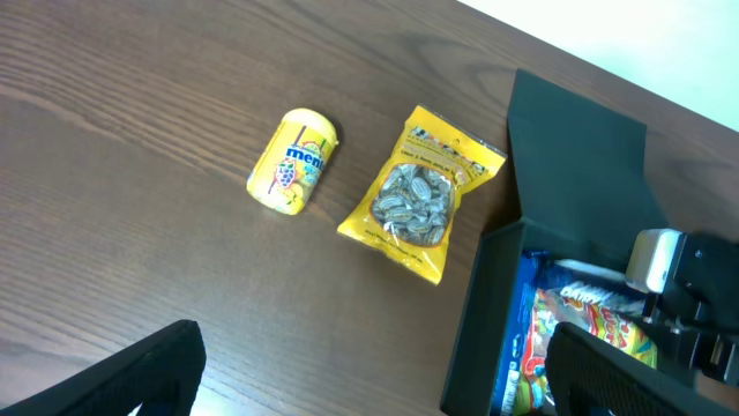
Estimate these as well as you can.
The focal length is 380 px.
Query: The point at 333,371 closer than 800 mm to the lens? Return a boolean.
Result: true
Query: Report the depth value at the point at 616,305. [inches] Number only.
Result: 15.4
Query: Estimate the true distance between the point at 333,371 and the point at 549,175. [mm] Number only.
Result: 301
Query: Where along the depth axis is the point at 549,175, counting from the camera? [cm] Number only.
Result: 40.4
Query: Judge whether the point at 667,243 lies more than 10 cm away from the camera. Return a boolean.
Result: true
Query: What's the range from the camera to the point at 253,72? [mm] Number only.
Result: 412
